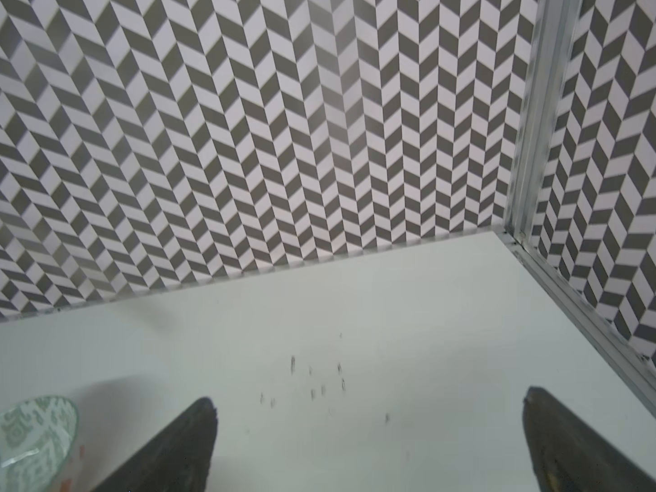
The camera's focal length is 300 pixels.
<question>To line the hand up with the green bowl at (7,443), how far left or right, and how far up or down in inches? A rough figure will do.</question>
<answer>11 inches to the left / 7 inches down</answer>
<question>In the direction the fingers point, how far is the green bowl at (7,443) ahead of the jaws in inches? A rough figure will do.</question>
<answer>4 inches</answer>
